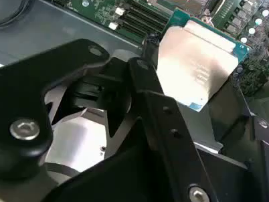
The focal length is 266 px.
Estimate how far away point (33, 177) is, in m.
0.065
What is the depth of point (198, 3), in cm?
31.1
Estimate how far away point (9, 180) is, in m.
0.062
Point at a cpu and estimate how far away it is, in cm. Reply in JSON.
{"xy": [196, 63], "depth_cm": 16.2}
